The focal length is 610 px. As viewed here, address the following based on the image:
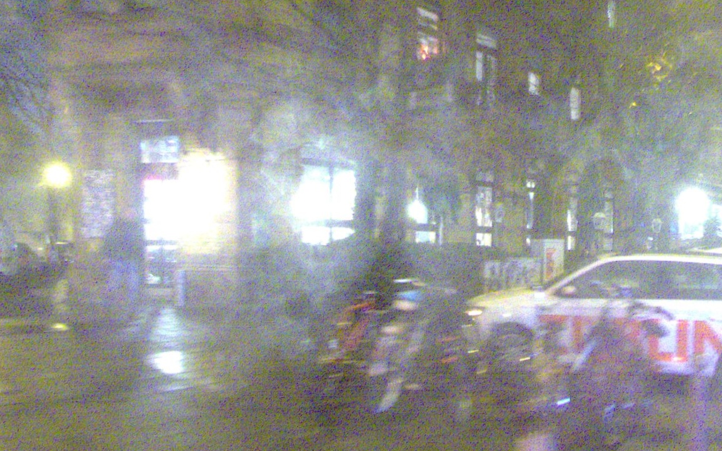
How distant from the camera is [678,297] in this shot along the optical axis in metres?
6.17

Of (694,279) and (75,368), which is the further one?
(75,368)

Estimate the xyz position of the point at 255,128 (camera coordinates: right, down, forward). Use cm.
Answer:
(-207, -185, 1276)

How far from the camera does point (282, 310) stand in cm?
1072

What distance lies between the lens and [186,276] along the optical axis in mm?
12575

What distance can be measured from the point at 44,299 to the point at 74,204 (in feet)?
7.15

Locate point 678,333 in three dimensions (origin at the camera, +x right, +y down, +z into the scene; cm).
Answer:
(333, 109, 610)

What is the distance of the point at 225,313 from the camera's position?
35.2 ft

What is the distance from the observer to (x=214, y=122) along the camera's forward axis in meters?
12.6

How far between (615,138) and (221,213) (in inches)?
613

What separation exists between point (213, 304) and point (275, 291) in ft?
5.66

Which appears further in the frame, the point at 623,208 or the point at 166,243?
the point at 623,208

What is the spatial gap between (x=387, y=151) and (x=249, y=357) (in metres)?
3.27

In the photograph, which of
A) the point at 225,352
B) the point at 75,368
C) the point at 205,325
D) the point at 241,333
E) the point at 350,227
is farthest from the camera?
the point at 350,227

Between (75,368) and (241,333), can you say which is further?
(241,333)

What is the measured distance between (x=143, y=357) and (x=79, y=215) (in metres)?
7.51

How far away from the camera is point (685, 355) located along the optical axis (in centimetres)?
607

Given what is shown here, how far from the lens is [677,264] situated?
20.5 ft

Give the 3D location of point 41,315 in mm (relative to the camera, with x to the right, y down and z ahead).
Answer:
(-5463, 1513, 11194)

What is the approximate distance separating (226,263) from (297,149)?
275cm

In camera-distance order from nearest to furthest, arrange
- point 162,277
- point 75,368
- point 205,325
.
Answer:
point 75,368
point 205,325
point 162,277

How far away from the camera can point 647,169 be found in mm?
22789

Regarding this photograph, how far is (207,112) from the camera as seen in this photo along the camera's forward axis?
10.7m
